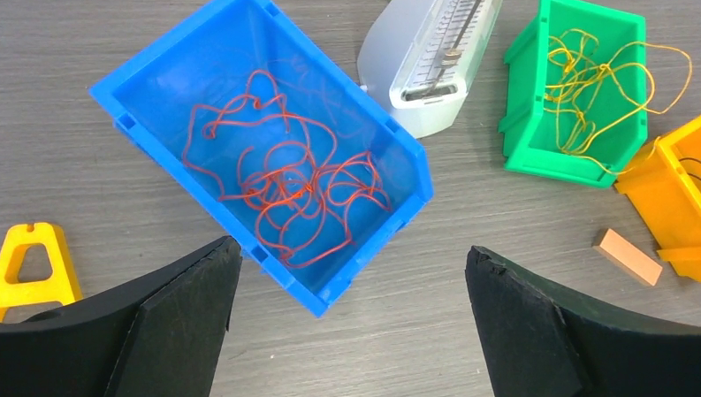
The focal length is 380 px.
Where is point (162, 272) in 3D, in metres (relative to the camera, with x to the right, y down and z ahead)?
(-0.051, 0.020, 0.105)

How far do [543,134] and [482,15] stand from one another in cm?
21.3

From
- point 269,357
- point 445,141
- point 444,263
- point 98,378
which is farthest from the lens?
point 445,141

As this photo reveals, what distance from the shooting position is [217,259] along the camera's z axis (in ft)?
0.408

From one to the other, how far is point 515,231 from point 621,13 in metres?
0.255

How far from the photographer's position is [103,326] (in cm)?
6.9

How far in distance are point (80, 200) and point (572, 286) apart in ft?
1.676

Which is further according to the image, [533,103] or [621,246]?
[621,246]

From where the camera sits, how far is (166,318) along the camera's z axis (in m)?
0.092

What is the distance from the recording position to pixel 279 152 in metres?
0.396

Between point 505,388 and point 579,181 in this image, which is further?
point 579,181

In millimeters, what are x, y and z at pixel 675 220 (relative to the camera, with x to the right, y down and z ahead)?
(346, 23, 393)

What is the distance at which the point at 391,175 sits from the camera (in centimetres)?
35.9

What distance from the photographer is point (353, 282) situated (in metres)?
0.381

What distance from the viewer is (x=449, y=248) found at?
1.314 feet

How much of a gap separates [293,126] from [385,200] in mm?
123

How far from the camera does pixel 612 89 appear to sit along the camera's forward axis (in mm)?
409
